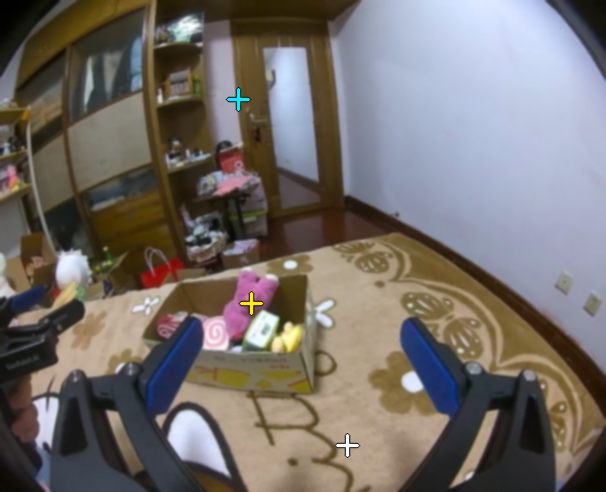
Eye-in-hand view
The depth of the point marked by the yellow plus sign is 31.6 cm.
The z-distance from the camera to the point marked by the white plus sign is 21.4 cm.
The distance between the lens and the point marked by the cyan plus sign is 161.4 cm.
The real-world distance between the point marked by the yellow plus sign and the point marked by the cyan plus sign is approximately 192.5 cm.
